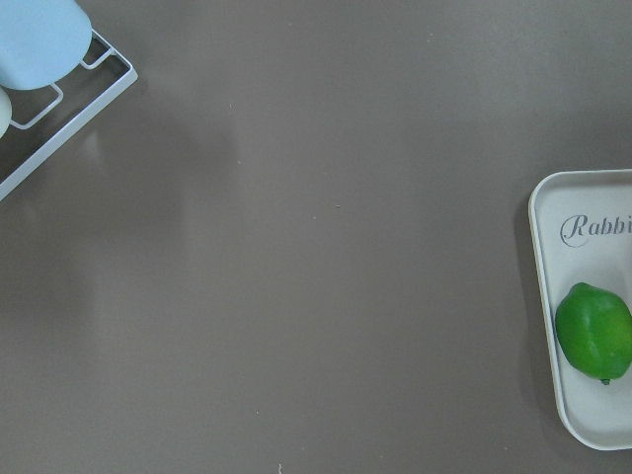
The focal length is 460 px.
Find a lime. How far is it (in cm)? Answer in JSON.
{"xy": [593, 320], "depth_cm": 32.6}
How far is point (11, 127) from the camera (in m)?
0.377
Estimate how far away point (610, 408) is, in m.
0.360
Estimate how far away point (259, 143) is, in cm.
38.8
